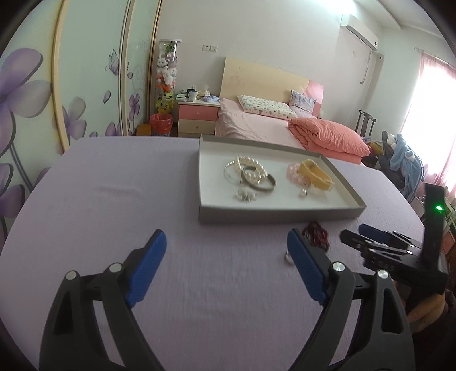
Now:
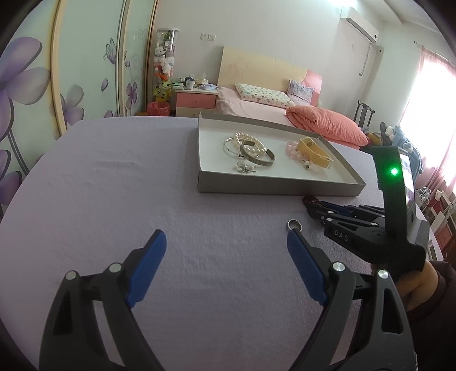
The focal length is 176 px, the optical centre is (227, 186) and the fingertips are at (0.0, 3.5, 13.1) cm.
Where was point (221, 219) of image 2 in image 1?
[221, 251]
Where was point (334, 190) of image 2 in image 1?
[335, 215]
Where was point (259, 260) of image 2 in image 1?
[256, 291]
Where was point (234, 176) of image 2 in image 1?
[234, 209]
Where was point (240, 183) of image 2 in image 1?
[241, 215]
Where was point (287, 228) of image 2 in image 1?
[286, 259]
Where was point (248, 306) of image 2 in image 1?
[244, 333]
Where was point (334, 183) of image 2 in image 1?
[335, 210]
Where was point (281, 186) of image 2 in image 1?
[281, 215]
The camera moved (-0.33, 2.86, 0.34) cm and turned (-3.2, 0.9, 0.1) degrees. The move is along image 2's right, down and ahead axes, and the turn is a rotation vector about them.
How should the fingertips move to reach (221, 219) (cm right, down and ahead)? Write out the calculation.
Same point in image 1: (221, 251)
Lens distortion: too large to triangulate
Estimated depth ≈ 20.1 cm
Right of the camera = (x − centre x) × depth ÷ focal length = (221 − 227) × 20.1 ÷ 176 = -0.7 cm
Down from the camera = (y − centre y) × depth ÷ focal length = (219 − 186) × 20.1 ÷ 176 = 3.8 cm
Offset = (right, down, depth) − fingertips = (-0.7, 3.8, 20.1) − (0.0, 3.5, 13.1) = (-0.7, 0.3, 7.0) cm
Is that point where the fingertips would close? no
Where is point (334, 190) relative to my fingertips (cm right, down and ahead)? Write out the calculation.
Same point in image 1: (335, 215)
Lens distortion: too large to triangulate
Estimated depth ≈ 26.2 cm
Right of the camera ≈ 18.6 cm
Down from the camera ≈ 0.7 cm
Offset = (right, down, depth) − fingertips = (18.6, 0.7, 26.2) − (0.0, 3.5, 13.1) = (18.6, -2.8, 13.1) cm
Is that point where the fingertips would close? no
